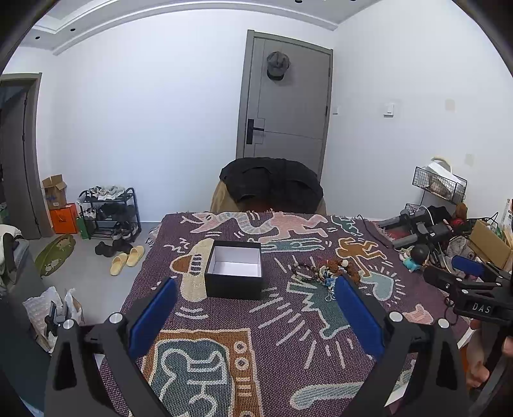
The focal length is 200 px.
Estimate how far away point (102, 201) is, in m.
1.439
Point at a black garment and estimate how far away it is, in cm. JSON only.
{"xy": [285, 184], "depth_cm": 86.9}
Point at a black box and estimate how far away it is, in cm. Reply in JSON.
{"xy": [234, 265], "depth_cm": 44.2}
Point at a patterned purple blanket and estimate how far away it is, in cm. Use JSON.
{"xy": [285, 353], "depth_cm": 25.3}
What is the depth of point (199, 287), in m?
0.371
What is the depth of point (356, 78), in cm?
116.6
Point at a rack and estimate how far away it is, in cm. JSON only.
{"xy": [104, 232], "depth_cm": 166.3}
